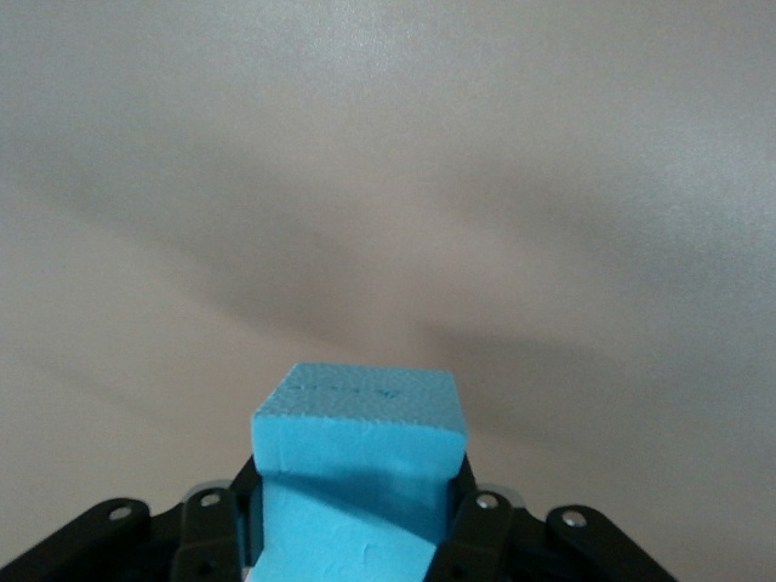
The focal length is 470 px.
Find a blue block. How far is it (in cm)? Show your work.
Pixel: (359, 445)
Endpoints: (261, 472), (456, 472)
Span in the image = 456 - 261 = 195 px
Physical span ≈ 5.2 cm
Depth = focal length * physical span / span in the image = 470 * 5.2 / 195 = 12.5 cm
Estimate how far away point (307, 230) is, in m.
0.270
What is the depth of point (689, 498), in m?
0.297
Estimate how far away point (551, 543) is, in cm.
10.6
